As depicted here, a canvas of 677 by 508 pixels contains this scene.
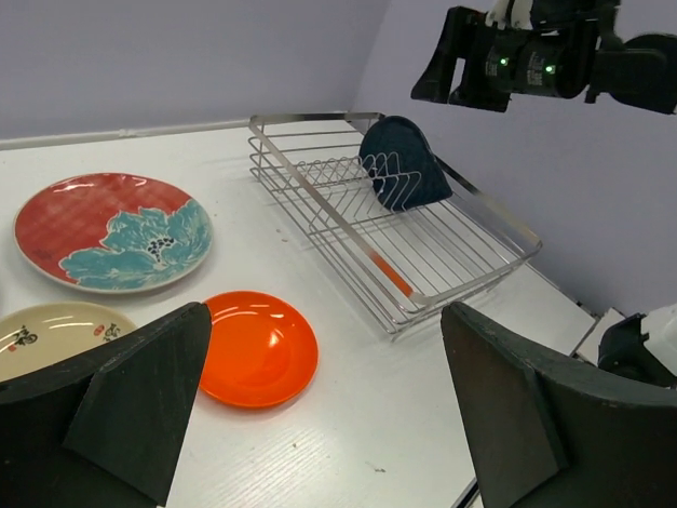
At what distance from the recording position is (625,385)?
7.4 centimetres

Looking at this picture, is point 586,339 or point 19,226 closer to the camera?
point 19,226

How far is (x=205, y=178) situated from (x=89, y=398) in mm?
639

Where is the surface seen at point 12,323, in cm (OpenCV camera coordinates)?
(-31.1, 6.7, 40.0)

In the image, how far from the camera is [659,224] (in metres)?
0.68

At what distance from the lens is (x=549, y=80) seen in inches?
15.47

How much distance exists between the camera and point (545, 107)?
0.76m

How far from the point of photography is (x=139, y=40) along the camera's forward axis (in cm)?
65.2

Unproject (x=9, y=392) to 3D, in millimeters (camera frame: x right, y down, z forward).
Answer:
(-57, 24, 72)

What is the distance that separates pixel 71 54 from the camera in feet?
1.99

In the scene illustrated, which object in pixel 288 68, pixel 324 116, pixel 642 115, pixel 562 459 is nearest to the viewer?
pixel 562 459

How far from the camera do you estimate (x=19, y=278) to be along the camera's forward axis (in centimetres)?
44.8

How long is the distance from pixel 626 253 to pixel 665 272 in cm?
6.4

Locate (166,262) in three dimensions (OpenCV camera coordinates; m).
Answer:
(-0.208, 0.010, 0.512)

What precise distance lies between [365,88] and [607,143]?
1.810 ft

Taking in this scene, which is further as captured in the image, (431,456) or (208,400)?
(431,456)

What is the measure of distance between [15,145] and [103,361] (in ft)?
2.29

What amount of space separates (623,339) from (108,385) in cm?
54.7

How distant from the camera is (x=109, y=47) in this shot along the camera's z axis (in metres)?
0.63

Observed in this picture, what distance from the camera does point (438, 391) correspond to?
514 millimetres

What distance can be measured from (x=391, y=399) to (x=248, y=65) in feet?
2.17

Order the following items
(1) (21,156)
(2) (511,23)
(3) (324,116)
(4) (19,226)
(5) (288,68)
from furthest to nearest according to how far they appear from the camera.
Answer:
(3) (324,116), (5) (288,68), (1) (21,156), (4) (19,226), (2) (511,23)

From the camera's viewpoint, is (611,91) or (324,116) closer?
(611,91)
